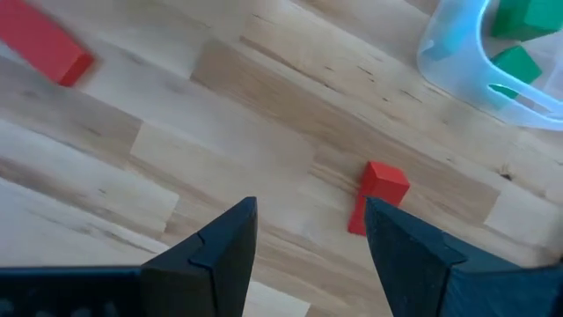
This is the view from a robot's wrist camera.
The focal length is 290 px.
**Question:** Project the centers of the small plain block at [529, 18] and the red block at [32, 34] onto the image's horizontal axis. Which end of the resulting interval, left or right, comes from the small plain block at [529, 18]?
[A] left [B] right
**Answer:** B

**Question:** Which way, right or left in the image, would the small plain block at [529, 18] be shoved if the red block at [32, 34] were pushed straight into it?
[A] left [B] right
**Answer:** B

